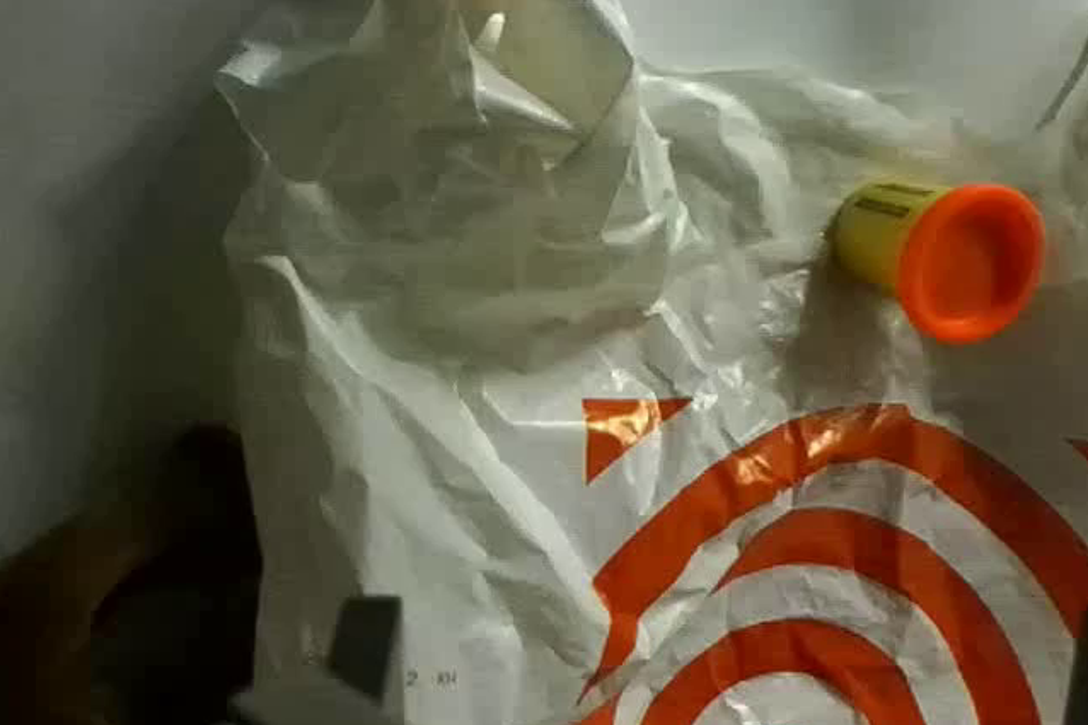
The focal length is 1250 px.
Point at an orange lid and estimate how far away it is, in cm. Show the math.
Location: (972, 253)
Edge pixels: (934, 336), (1008, 188)
Size in the image = sqrt((1008 - 934)**2 + (336 - 188)**2) = 165 px
Physical size ~ 5.1 cm
Distance from the camera = focal length * physical size / size in the image = 1250 * 5.1 / 165 = 38.6 cm
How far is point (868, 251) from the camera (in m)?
0.414
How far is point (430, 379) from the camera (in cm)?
34.7
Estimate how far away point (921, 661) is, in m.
0.464
